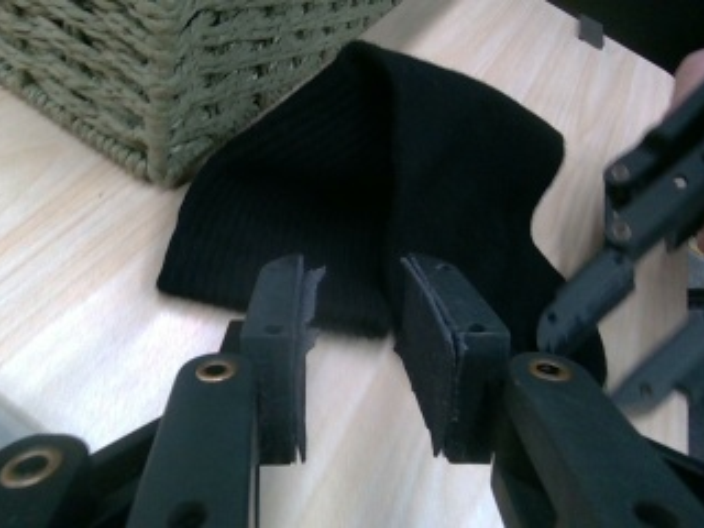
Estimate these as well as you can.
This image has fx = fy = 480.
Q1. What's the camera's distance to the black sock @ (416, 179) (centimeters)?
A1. About 15.7 cm.

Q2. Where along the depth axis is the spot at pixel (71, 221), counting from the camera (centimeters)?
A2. Around 13.8 cm.

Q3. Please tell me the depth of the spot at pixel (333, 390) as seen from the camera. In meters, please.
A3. 0.140 m.

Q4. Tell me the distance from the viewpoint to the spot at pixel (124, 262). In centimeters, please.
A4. It's 13.7 cm away.

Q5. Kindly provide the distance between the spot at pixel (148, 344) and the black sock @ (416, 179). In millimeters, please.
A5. Around 96 mm, point to point.

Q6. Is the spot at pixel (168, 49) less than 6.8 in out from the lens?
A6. yep

